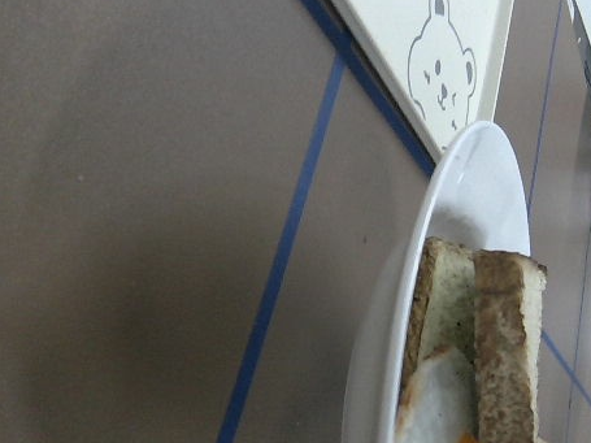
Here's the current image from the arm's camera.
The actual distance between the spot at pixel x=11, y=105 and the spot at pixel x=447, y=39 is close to 32 centimetres.
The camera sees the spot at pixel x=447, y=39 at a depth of 41 centimetres.
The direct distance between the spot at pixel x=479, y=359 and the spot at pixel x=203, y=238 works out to 10 centimetres.
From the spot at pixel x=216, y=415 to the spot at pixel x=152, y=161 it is 10 centimetres.
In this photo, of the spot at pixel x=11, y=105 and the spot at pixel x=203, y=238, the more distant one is the spot at pixel x=203, y=238.
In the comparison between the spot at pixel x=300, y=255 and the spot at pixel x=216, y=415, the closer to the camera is the spot at pixel x=216, y=415.
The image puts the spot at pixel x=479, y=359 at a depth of 18 centimetres.
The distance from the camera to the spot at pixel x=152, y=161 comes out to 20 centimetres.
